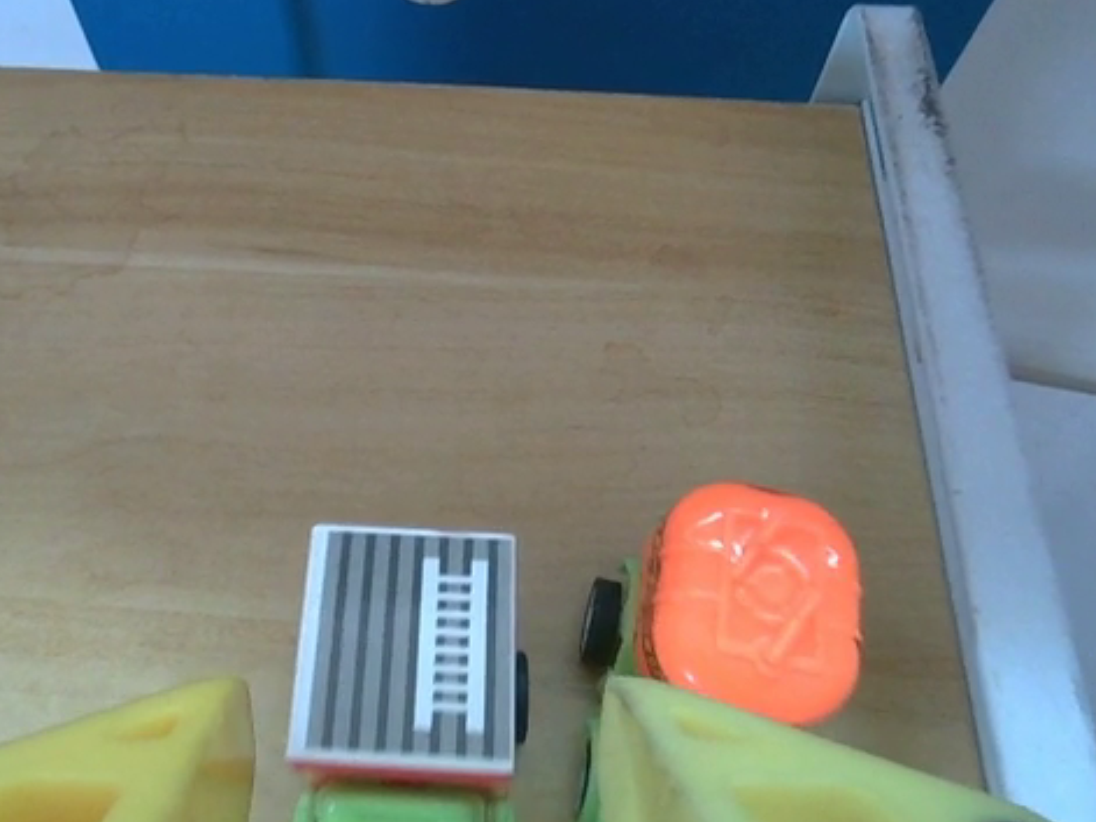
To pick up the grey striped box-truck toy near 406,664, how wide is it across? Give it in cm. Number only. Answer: 2.5
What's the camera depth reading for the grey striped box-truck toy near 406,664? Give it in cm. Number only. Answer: 10.7
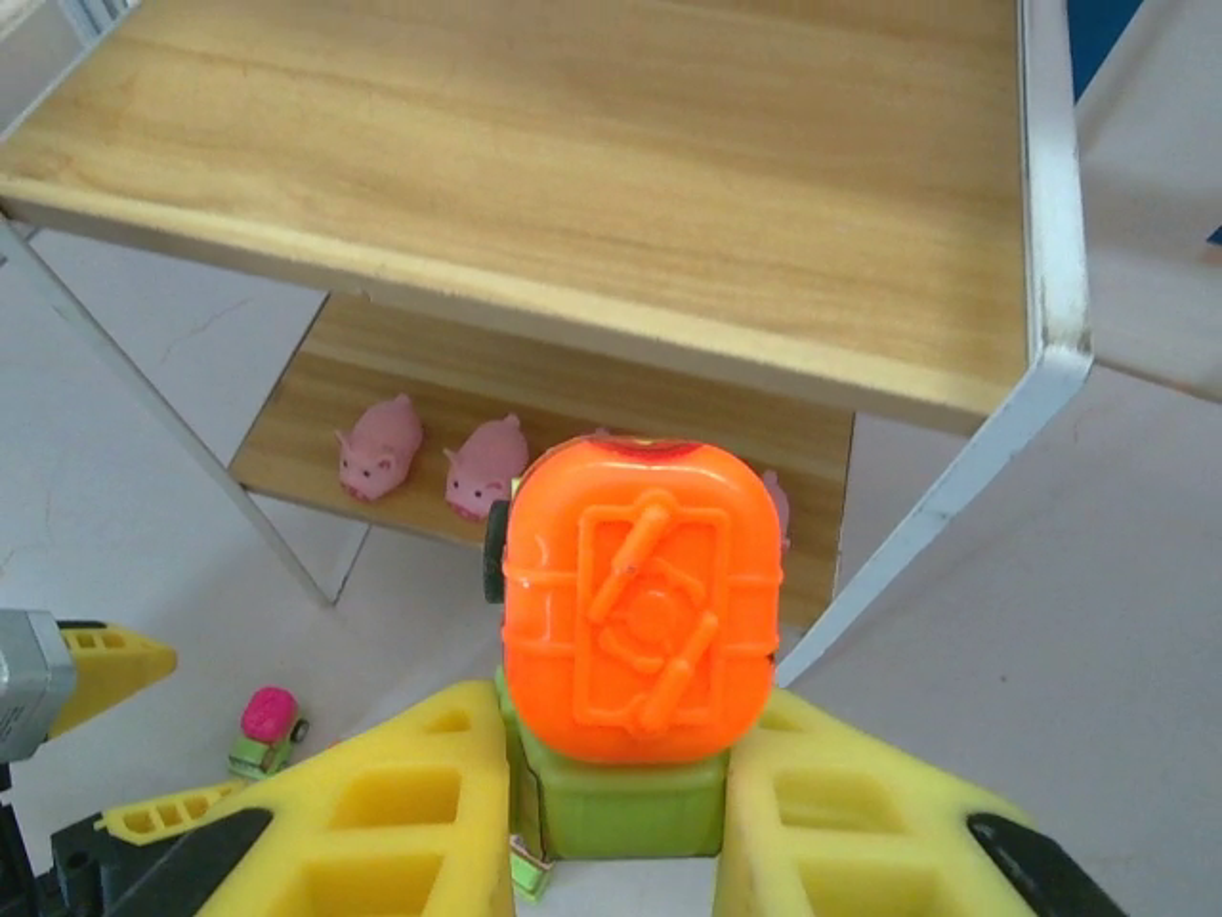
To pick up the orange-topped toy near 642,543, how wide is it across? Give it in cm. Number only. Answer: 2.4
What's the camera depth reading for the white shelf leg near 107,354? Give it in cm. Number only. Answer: 26.3
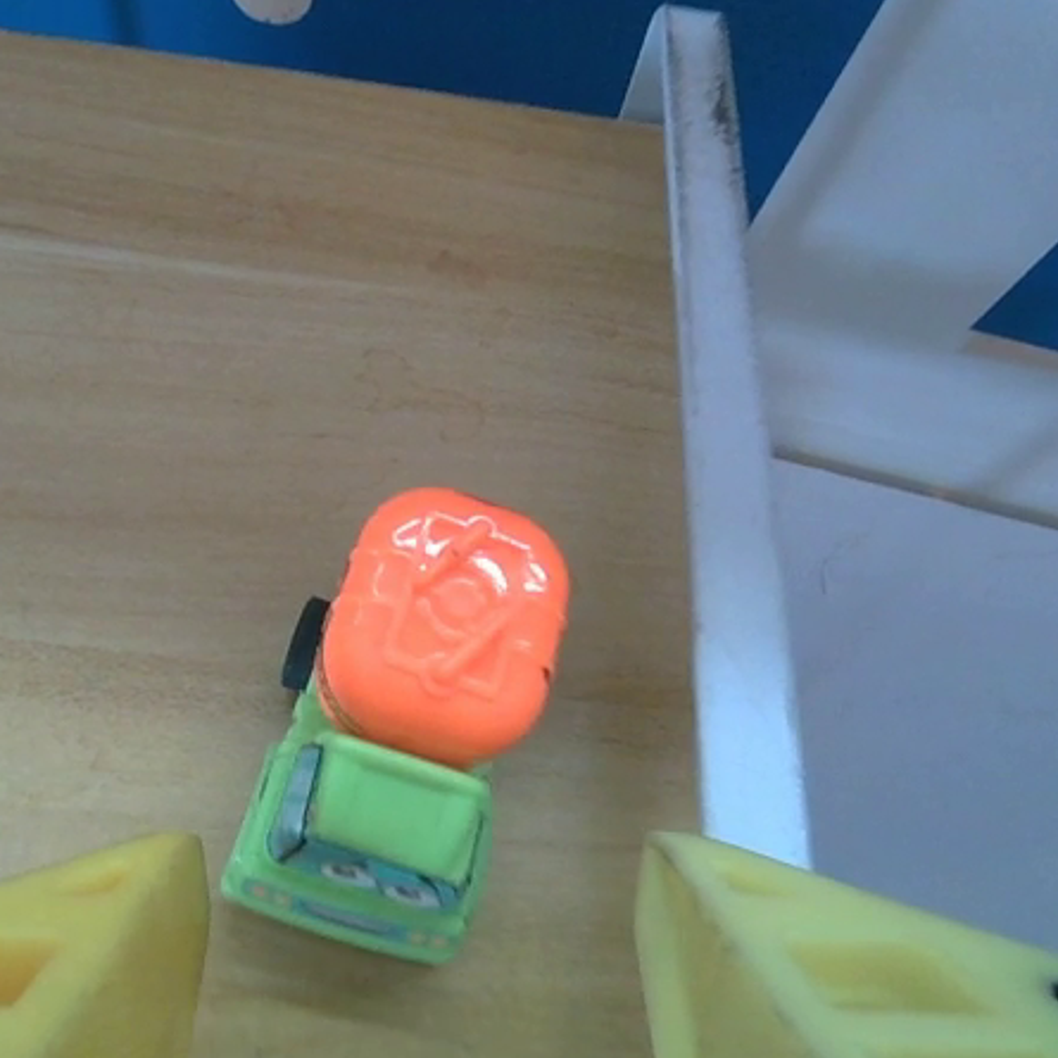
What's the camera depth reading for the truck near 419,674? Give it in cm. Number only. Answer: 9.7
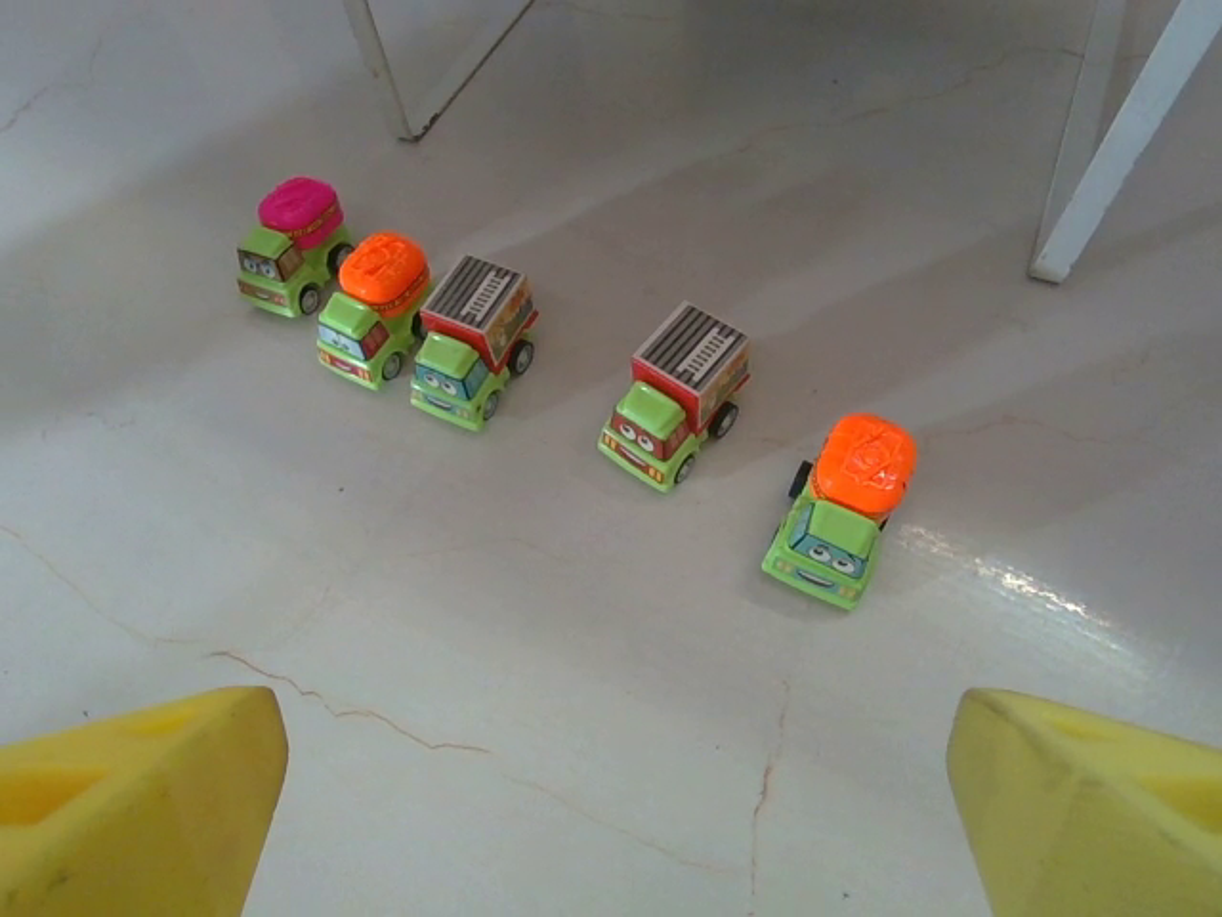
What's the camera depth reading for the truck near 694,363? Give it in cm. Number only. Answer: 22.9
